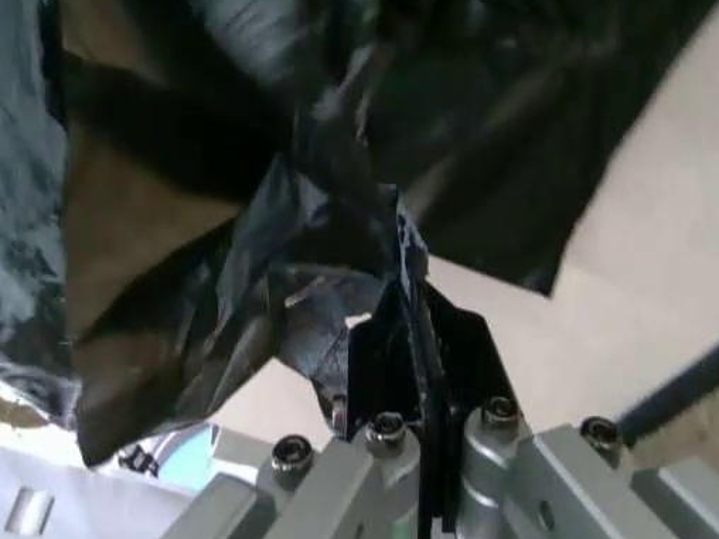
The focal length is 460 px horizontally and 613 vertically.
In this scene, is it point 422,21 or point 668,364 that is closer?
point 422,21

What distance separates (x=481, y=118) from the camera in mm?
281

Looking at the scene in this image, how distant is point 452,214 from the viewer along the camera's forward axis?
14.04 inches

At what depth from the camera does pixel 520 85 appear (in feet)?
0.911

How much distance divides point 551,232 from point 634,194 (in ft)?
0.290

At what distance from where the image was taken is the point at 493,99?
0.906ft

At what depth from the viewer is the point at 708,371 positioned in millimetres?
515

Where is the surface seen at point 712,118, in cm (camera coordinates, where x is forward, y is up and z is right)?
(34.4, 8.5, 26.5)

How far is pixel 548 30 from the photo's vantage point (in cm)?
27.1

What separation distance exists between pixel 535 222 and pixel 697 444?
366 mm

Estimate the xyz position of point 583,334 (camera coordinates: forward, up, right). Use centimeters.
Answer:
(49.2, -5.3, 24.4)

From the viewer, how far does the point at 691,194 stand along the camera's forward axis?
1.258 ft

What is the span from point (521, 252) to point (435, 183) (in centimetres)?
9.4

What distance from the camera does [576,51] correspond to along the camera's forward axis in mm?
279

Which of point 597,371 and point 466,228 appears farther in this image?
point 597,371

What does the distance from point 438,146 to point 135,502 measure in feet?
3.653

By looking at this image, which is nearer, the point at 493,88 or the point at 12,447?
the point at 493,88
